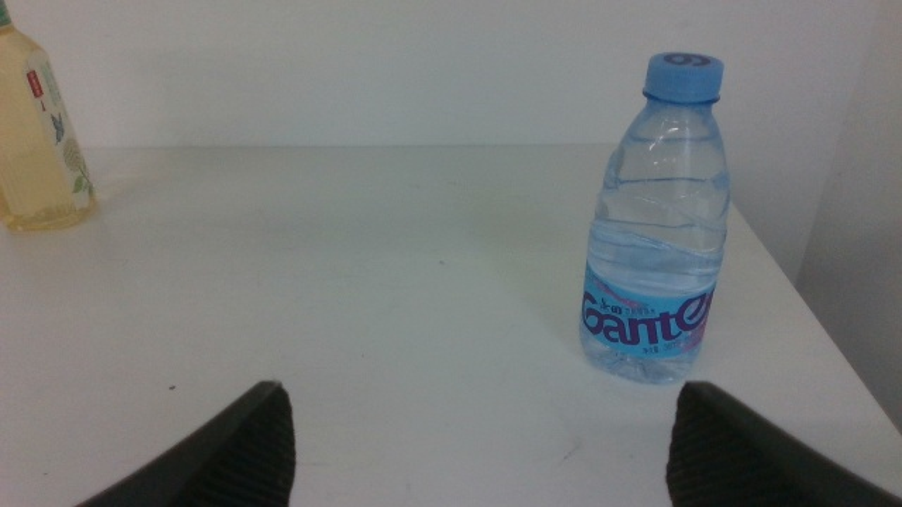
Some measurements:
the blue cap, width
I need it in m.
0.030 m

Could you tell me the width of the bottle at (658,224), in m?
0.059 m

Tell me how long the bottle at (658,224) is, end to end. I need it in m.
0.167 m

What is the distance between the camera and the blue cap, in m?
0.263 m

